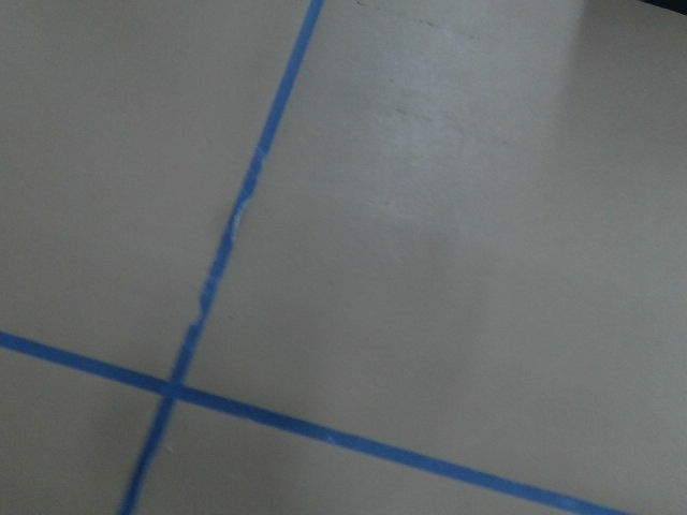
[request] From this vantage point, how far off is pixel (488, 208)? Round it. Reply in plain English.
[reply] Looks like 0.37 meters.
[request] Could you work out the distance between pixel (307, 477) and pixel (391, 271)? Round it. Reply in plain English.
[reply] Best guess: 0.15 meters.
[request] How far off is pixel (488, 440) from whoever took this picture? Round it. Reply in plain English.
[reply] About 0.34 meters.
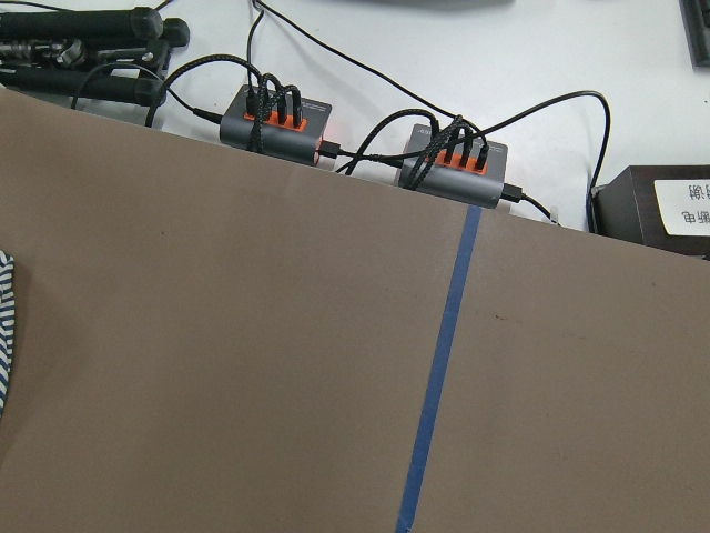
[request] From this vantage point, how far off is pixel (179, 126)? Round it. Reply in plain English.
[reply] Looks like 0.51 meters.
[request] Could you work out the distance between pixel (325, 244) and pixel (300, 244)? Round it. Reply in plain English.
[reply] Best guess: 0.02 meters.
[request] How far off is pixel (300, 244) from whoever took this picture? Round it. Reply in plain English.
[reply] About 0.37 meters.
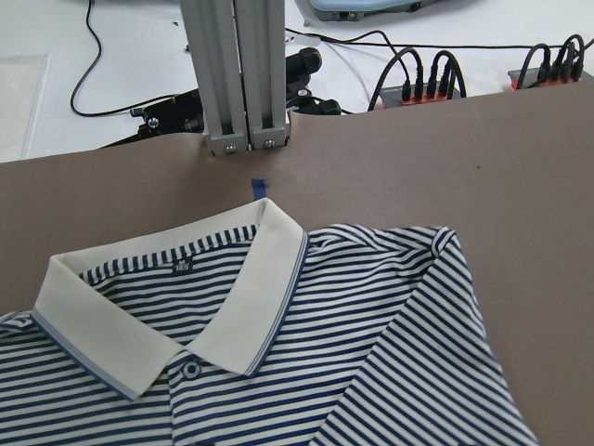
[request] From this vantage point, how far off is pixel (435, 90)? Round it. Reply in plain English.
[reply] Looks like 0.50 meters.
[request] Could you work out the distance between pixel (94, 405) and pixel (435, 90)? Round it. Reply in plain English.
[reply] Best guess: 0.45 meters.
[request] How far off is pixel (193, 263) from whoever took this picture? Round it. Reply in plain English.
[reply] About 0.31 meters.
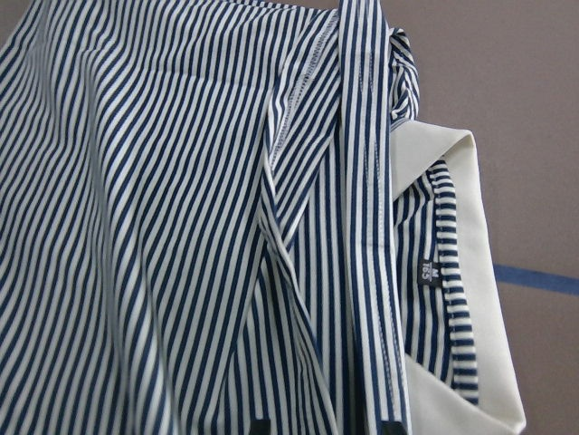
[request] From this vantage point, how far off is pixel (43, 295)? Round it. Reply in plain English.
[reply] Looks like 0.23 meters.
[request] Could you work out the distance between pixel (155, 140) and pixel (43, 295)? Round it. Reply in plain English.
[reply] Best guess: 0.11 meters.
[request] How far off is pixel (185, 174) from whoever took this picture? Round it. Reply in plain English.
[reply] About 0.25 meters.
